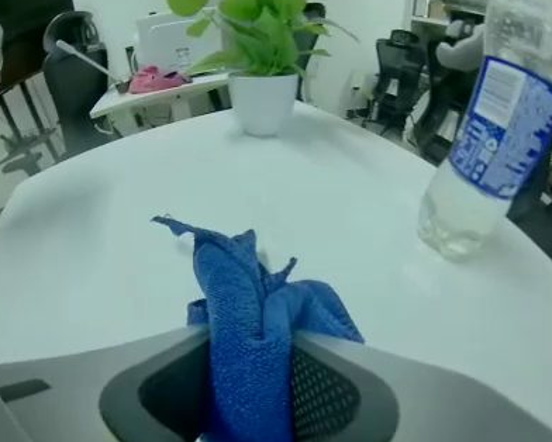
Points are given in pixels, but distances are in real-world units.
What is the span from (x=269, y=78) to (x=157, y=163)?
0.587 feet

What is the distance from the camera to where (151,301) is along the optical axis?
12.2 centimetres

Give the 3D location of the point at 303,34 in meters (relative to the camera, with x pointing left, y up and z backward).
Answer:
(-0.142, 0.860, -0.798)

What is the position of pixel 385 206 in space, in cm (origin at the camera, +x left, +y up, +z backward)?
(-10.5, 1.4, -19.4)

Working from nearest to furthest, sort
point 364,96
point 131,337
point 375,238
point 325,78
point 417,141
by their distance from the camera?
point 131,337 → point 375,238 → point 417,141 → point 325,78 → point 364,96

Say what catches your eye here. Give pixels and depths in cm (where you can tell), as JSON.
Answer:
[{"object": "blue cloth", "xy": [249, 332]}, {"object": "white table", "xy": [135, 194], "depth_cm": 20.4}]

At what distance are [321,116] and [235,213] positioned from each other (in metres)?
0.290

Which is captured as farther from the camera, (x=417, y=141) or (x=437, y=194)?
(x=417, y=141)

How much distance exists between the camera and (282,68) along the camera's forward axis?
24.1 centimetres

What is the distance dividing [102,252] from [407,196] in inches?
11.71

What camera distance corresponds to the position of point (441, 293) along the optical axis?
0.425 ft

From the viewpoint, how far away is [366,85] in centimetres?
222.7

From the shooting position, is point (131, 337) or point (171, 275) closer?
point (131, 337)

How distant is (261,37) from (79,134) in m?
1.018

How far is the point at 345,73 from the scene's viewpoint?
6.639 feet

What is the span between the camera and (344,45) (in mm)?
1769

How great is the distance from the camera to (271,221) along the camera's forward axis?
17.6 cm

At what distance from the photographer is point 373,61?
81.49 inches
